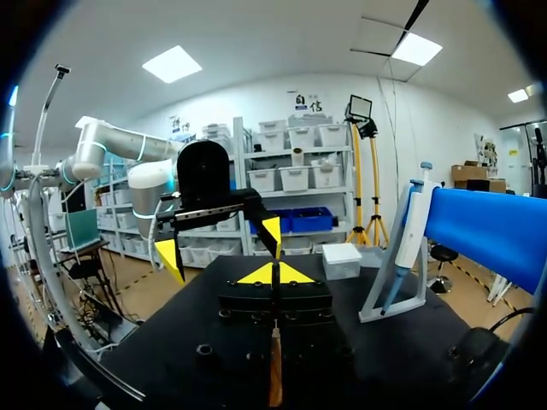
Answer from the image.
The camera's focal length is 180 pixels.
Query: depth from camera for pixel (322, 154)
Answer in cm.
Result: Somewhere near 202.8 centimeters.
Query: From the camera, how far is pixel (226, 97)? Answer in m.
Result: About 2.323 meters from the camera.
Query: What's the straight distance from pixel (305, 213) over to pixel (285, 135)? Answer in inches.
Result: Around 37.8 inches.
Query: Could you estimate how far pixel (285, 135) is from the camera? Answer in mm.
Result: I'd say 1888 millimeters.
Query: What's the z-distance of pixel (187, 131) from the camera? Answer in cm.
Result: It's about 244.9 centimeters away.
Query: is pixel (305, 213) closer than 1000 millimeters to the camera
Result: No
